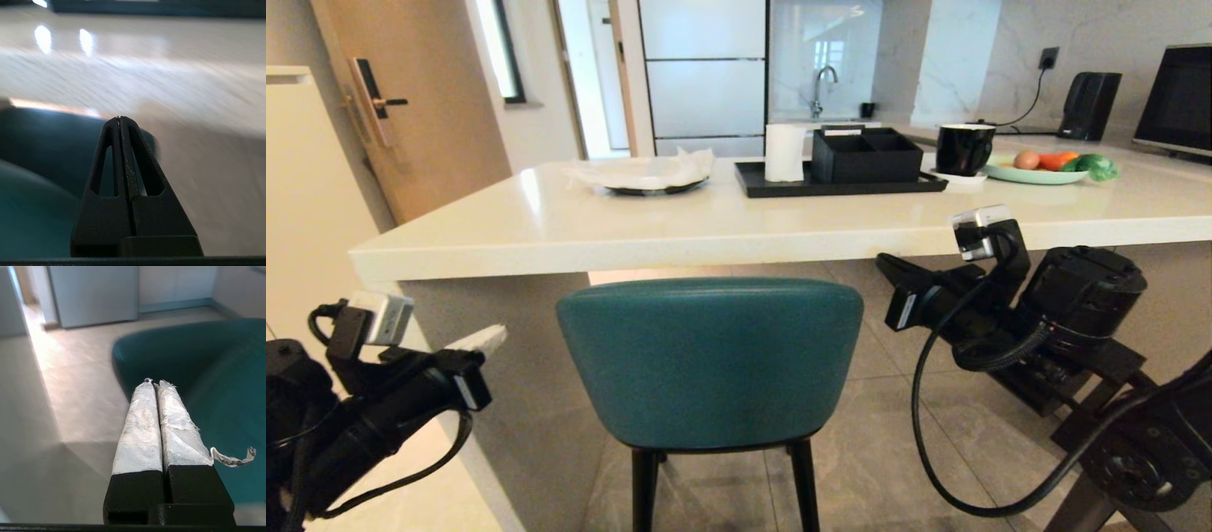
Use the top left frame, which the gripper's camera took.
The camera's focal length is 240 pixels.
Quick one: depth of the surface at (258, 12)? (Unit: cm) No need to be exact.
Roughly 30 cm.
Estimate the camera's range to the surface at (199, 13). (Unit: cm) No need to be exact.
I'd estimate 31 cm.
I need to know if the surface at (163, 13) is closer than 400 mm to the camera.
Yes
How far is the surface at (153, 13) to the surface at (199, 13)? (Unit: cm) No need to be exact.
My estimate is 6 cm.
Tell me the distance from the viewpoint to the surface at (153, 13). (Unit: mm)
It's 310 mm away.
